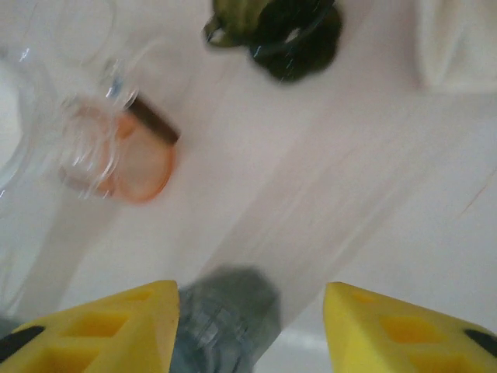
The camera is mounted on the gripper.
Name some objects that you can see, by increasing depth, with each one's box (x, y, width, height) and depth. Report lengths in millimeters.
1. white cloth: [417, 0, 80, 92], 241 mm
2. clear glass jar: [0, 46, 176, 167], 268 mm
3. clear glass cup: [53, 0, 150, 110], 396 mm

